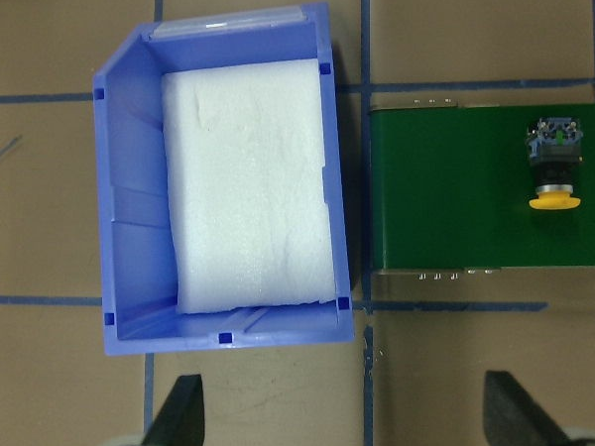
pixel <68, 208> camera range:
20.9 inches
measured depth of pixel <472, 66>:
19.4 inches
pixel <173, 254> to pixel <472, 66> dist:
14.9 inches
